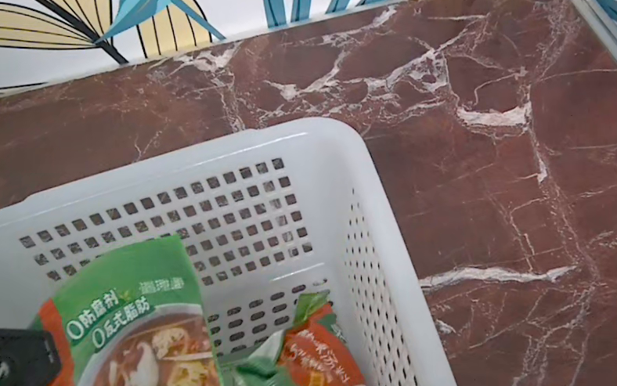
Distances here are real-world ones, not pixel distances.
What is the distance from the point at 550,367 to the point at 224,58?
42.8 cm

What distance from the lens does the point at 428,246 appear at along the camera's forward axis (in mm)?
389

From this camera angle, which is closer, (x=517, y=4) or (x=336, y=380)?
(x=336, y=380)

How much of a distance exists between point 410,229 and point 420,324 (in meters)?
0.164

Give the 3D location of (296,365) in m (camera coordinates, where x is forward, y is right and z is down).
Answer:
(0.321, -0.004, 0.097)

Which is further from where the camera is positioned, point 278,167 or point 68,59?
point 68,59

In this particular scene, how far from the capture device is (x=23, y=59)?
633mm

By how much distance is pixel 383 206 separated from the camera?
0.289m

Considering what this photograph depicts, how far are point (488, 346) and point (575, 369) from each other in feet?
0.186

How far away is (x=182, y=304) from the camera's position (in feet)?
0.714

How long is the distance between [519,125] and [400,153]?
0.350ft

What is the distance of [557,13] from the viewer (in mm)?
514

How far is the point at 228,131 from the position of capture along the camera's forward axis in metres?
0.514

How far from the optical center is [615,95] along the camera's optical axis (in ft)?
1.422

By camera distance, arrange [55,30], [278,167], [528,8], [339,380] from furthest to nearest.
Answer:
[55,30], [528,8], [278,167], [339,380]

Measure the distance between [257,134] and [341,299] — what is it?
123 millimetres

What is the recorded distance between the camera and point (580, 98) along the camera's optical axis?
441 mm

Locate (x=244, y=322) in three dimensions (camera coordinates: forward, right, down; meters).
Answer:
(0.385, -0.041, 0.086)

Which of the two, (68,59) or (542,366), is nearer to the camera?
(542,366)

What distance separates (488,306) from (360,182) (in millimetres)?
130

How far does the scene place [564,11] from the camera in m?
0.514

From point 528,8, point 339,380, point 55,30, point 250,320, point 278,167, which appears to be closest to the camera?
point 339,380

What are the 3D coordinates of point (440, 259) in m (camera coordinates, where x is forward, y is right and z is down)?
(0.381, 0.100, 0.046)
